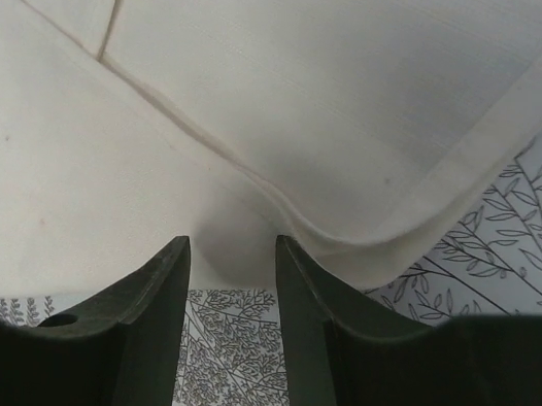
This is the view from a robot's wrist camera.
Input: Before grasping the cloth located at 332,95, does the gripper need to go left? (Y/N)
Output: N.
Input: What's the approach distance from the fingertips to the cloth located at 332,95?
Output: 1.2 inches.
